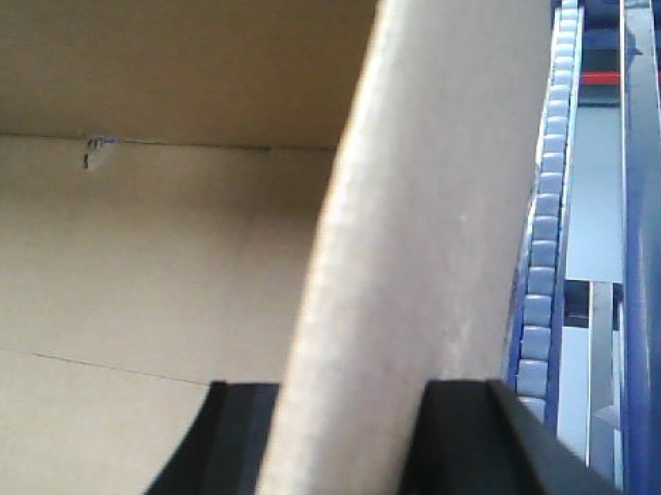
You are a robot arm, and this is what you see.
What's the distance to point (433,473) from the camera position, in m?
0.092
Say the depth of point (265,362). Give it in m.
0.344
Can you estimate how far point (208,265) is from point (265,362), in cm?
6.4
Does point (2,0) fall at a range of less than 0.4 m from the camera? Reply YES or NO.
YES
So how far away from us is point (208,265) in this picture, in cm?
37.4
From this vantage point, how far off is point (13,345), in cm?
39.6
